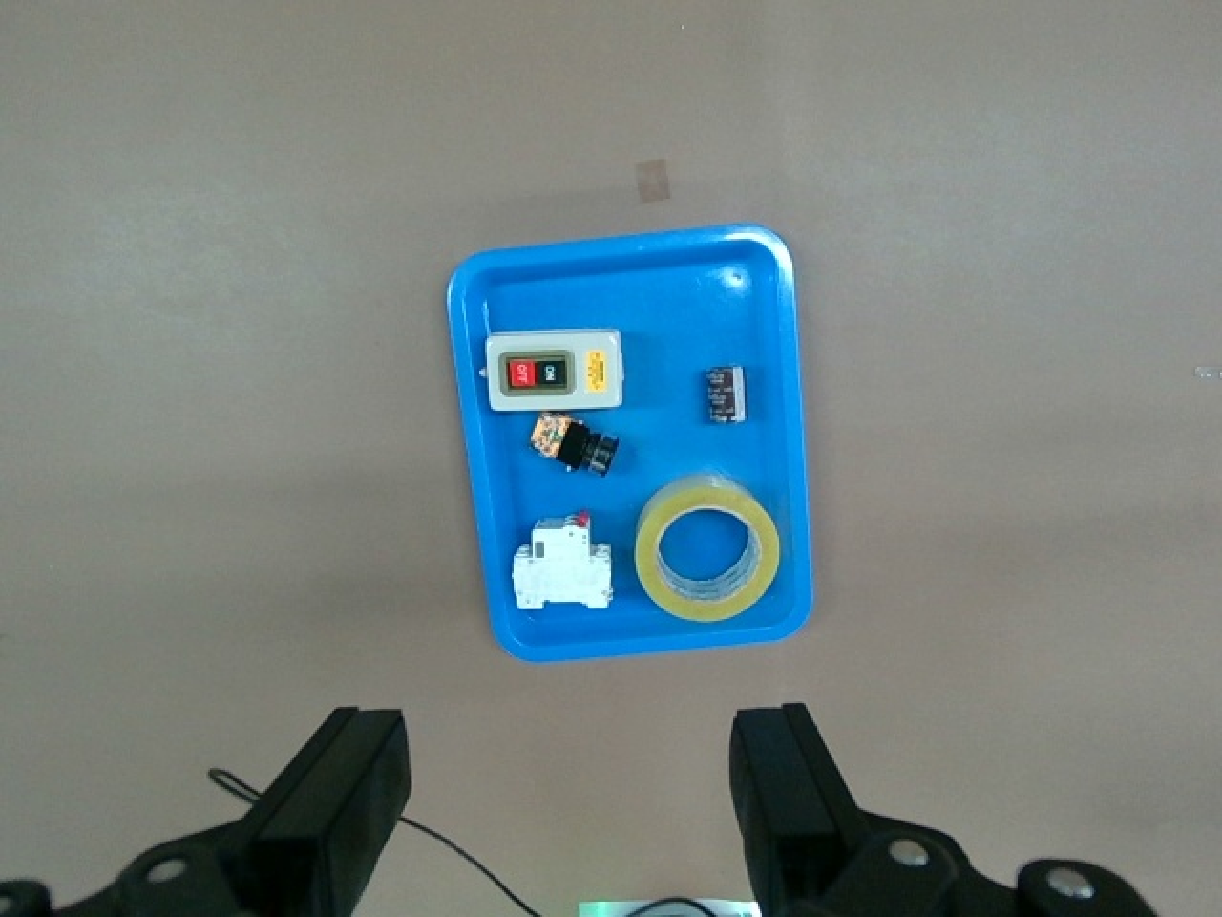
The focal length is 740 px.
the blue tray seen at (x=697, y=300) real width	26.0cm
